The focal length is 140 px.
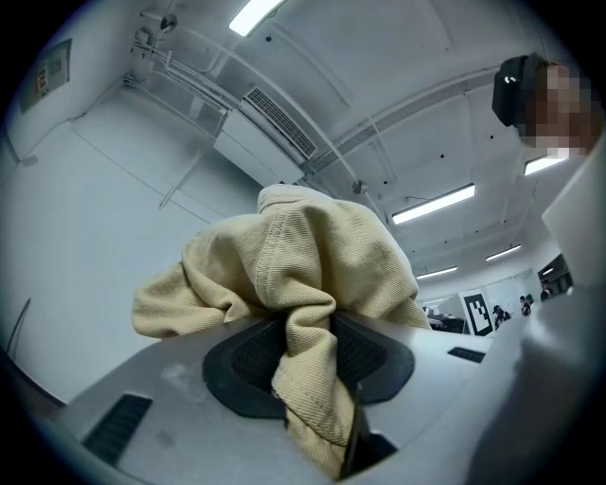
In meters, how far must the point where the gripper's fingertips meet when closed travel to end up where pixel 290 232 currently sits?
0.065

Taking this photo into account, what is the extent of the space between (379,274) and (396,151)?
2.405 meters

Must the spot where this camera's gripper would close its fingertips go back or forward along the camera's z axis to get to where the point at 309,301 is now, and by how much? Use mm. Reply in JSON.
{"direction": "back", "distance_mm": 22}

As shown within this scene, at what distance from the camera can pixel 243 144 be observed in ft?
4.027

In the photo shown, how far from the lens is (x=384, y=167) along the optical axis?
1.934 metres

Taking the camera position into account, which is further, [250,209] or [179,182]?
[250,209]

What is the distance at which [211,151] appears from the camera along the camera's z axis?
4.630 ft

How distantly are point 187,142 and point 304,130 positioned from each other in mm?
1425

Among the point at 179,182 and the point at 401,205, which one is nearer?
the point at 179,182

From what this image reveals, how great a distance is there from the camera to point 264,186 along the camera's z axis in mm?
1665

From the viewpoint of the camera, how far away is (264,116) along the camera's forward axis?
3.415ft

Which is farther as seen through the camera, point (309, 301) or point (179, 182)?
point (179, 182)

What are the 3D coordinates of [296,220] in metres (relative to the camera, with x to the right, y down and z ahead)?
(-0.006, -0.015, 0.095)

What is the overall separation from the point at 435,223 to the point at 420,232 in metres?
0.439

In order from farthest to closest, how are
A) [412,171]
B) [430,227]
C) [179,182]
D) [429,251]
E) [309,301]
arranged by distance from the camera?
1. [429,251]
2. [430,227]
3. [412,171]
4. [179,182]
5. [309,301]

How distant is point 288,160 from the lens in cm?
136.1

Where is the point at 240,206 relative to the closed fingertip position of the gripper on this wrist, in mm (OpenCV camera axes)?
(-770, -473, 1474)

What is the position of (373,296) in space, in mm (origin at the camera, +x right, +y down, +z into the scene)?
(48, 38, 92)

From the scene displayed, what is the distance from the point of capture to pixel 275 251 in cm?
9.0

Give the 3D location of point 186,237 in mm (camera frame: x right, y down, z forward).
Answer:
(-1065, -46, 1062)

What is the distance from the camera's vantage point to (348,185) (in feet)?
7.690

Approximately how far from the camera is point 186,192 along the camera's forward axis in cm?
113.1

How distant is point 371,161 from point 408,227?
2021 mm

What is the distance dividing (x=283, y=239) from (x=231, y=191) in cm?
178.1

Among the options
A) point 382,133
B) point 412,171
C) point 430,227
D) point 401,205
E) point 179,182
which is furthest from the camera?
point 430,227

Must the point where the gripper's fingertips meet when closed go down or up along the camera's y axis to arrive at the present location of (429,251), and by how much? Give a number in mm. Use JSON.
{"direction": "down", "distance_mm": 227}

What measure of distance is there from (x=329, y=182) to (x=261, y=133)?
57.02 inches
